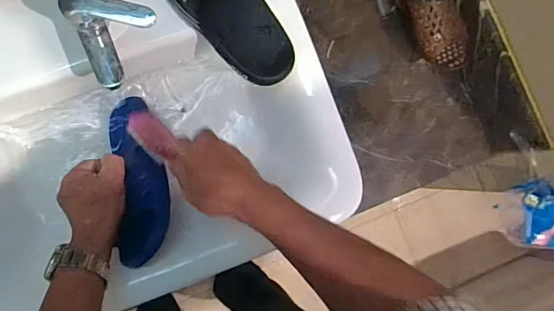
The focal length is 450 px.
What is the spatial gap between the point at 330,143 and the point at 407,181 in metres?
0.206

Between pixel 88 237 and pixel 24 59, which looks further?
pixel 24 59

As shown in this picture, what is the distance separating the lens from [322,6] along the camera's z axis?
29.66 inches

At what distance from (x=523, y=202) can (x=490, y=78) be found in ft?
0.685

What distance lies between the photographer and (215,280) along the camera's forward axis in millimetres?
1301

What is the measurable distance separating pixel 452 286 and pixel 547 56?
1.081 metres

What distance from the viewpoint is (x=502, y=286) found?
1555mm

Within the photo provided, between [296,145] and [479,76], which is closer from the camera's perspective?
[296,145]

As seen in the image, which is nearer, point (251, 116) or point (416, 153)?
point (251, 116)

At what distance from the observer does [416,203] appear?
150.9 cm

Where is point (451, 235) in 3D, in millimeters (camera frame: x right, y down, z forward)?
(527, 242, 1474)

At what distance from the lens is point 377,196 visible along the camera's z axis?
0.751m

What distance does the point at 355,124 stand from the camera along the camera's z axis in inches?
30.01

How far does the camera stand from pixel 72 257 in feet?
1.507

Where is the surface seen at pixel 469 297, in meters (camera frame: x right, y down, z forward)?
(0.619, 0.459, 1.585)

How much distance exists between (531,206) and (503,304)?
910 mm

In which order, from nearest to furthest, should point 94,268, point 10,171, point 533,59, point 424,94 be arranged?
point 94,268, point 10,171, point 533,59, point 424,94

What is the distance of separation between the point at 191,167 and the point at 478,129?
533 millimetres

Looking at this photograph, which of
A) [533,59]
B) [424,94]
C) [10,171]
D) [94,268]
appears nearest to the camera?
[94,268]

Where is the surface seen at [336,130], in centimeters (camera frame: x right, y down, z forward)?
(8.1, -3.6, 64.5)

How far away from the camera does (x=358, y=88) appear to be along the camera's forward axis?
764 mm

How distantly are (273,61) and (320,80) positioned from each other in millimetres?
78

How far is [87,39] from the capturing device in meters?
0.497
